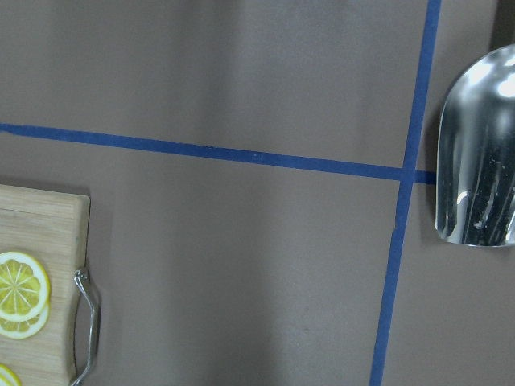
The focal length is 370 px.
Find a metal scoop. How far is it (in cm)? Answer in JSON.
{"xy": [479, 161], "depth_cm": 26.9}
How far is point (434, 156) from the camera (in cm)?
28.7
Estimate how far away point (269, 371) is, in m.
0.31
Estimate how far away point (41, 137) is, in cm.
31.7
